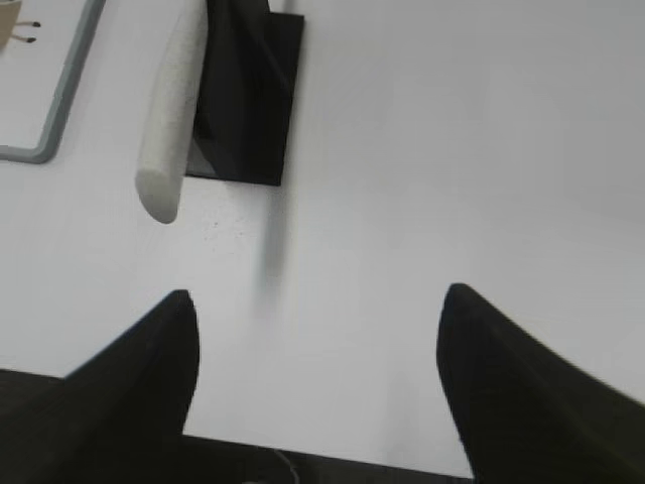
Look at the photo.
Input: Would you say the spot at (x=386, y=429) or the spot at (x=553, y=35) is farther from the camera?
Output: The spot at (x=553, y=35)
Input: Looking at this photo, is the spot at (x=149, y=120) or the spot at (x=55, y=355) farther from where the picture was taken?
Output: The spot at (x=55, y=355)
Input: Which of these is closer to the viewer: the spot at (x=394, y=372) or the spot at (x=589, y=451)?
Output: The spot at (x=589, y=451)
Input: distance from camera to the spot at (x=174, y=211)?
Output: Around 246 millimeters
